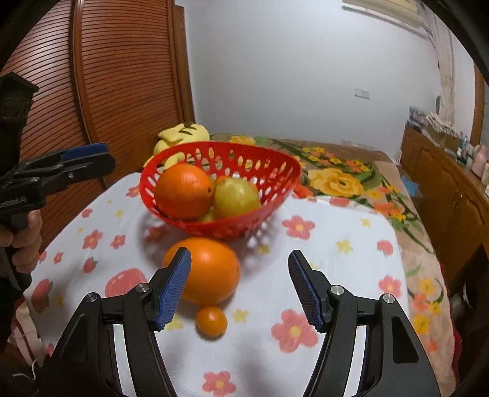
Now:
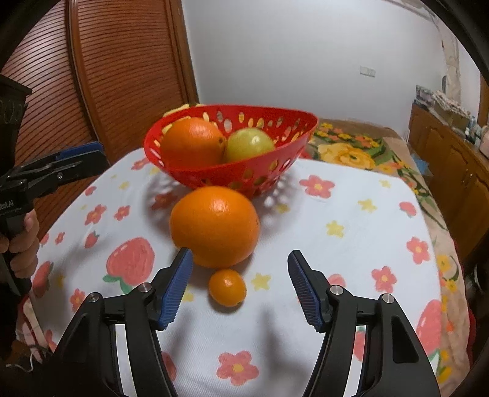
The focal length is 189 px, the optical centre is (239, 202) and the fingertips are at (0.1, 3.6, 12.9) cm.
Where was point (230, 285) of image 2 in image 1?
[214, 320]
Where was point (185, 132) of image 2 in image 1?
[178, 182]
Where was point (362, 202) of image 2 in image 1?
[340, 243]
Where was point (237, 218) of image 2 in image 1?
[220, 264]
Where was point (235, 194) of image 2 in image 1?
[219, 245]
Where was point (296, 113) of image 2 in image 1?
[283, 156]
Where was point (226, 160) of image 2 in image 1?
[213, 207]
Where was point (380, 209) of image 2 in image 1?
[356, 250]
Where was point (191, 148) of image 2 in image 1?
[182, 198]
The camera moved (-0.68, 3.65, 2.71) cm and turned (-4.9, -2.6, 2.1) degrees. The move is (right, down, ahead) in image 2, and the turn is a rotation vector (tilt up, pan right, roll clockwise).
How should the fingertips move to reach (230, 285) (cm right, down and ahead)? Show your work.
Same point in image 1: (214, 320)
Lens distortion: too large to triangulate
Estimated depth: about 14.7 cm
Right of the camera: about -0.7 cm
Down from the camera: about 7.0 cm
From the fingertips = (right, down, depth) - fingertips = (-0.7, 7.0, 14.7) - (0.1, 3.6, 12.9) = (-0.8, 3.4, 1.8) cm
Between the fingers? no
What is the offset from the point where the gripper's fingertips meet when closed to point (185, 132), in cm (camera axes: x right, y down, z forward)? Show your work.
Same point in image 1: (178, 182)
Lens distortion: too large to triangulate
Estimated depth: about 19.5 cm
Right of the camera: about -6.0 cm
Down from the camera: about -7.8 cm
From the fingertips = (right, down, depth) - fingertips = (-6.0, -7.8, 19.5) - (0.1, 3.6, 12.9) = (-6.1, -11.4, 6.6) cm
Between the fingers? no
